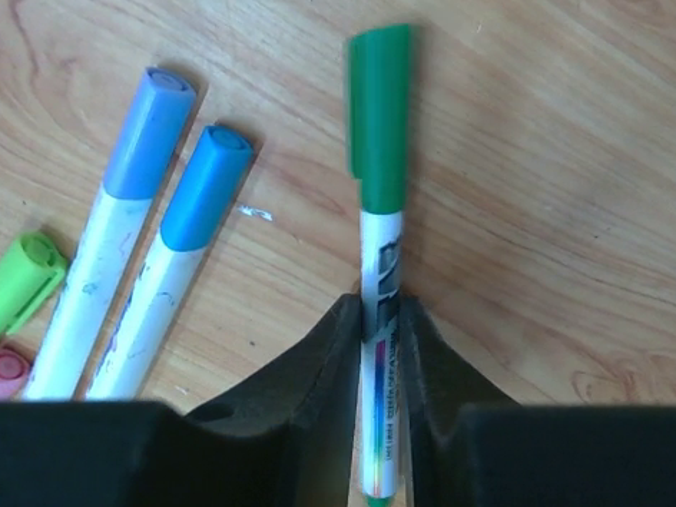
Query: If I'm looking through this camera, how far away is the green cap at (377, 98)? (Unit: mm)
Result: Its depth is about 119 mm.
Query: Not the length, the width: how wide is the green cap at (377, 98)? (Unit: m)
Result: I'd estimate 0.013 m.
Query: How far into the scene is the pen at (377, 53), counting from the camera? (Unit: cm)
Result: Looks like 11.6 cm.
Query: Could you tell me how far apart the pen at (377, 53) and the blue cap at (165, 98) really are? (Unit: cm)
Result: Estimated: 4.8 cm.
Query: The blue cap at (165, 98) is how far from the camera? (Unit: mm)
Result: 122 mm or so.
